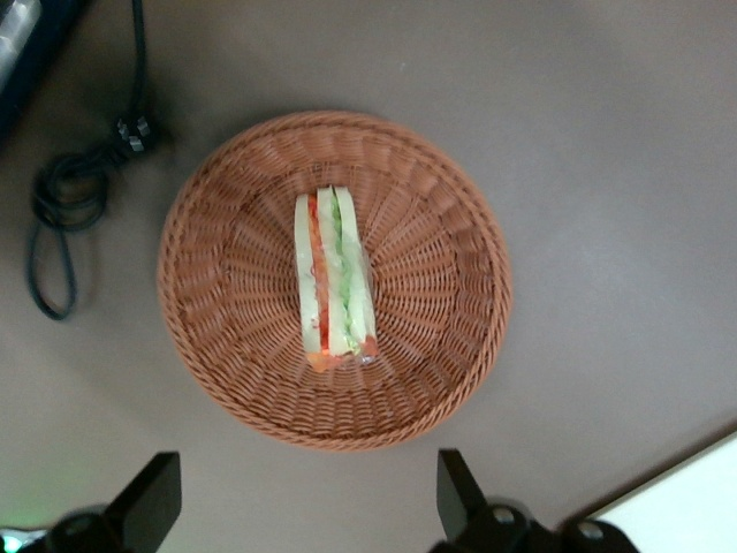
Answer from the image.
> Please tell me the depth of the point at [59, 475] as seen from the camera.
From where the picture was taken, the point at [59, 475] is about 496 millimeters away.
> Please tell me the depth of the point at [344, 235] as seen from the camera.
From where the picture was taken, the point at [344, 235] is about 351 millimeters away.
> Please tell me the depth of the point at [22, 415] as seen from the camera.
From where the picture was taken, the point at [22, 415] is about 477 millimeters away.
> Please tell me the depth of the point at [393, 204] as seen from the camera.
From where the picture was taken, the point at [393, 204] is about 385 millimeters away.
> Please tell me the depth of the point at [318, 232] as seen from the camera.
From where the picture was taken, the point at [318, 232] is about 354 millimeters away.
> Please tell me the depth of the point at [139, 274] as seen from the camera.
From where the picture was taken, the point at [139, 274] is about 427 millimeters away.
